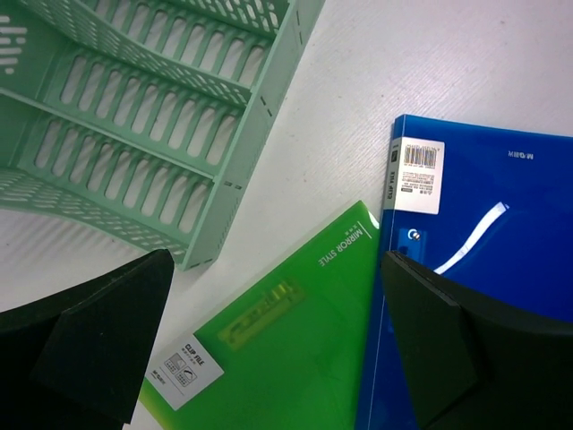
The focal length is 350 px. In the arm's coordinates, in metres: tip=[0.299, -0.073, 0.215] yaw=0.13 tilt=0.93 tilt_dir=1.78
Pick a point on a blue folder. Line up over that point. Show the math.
Blue folder: pixel (483, 198)
Spot straight below the gripper: (305, 244)
Gap right in the picture ≈ 0.169 m
Gap up in the picture ≈ 0.042 m
Picture right, in the arm's axes = (cos(yaw), sin(yaw)) = (cos(0.13), sin(0.13)) = (0.992, 0.130)
Picture up, in the arm's axes = (-sin(yaw), cos(yaw)) = (-0.130, 0.992)
Move = gap right × picture right + gap up × picture up = 0.169 × (0.992, 0.130) + 0.042 × (-0.130, 0.992) = (0.162, 0.064) m
New position = tip + move = (0.299, -0.073) + (0.162, 0.064) = (0.461, -0.009) m
Distance to move = √(0.162² + 0.064²) = 0.174 m
Lined up to begin with (within 0.02 m)? 0.174 ≥ 0.02, so no
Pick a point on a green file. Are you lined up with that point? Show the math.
Green file: pixel (286, 350)
Spot straight below the gripper: (305, 244)
Gap right in the picture ≈ -0.020 m
Gap up in the picture ≈ -0.109 m
Picture right, in the arm's axes = (cos(yaw), sin(yaw)) = (cos(0.13), sin(0.13)) = (0.992, 0.130)
Picture up, in the arm's axes = (-sin(yaw), cos(yaw)) = (-0.130, 0.992)
Move = gap right × picture right + gap up × picture up = -0.020 × (0.992, 0.130) + (-0.109) × (-0.130, 0.992) = (-0.006, -0.111) m
New position = tip + move = (0.299, -0.073) + (-0.006, -0.111) = (0.293, -0.184) m
Distance to move = √((-0.006)² + (-0.111)²) = 0.111 m
Lined up (within 0.02 m)? 0.111 ≥ 0.02, so no
